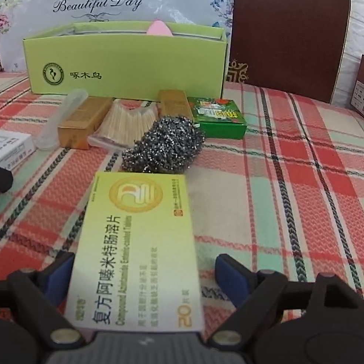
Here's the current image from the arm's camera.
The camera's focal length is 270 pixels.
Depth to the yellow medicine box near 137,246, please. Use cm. About 14.9 cm
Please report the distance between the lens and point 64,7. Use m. About 0.411 m
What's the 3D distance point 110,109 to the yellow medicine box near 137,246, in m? About 0.188 m
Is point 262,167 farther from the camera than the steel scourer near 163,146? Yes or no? Yes
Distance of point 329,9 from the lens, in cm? About 36.4 cm
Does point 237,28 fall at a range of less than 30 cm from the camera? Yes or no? No
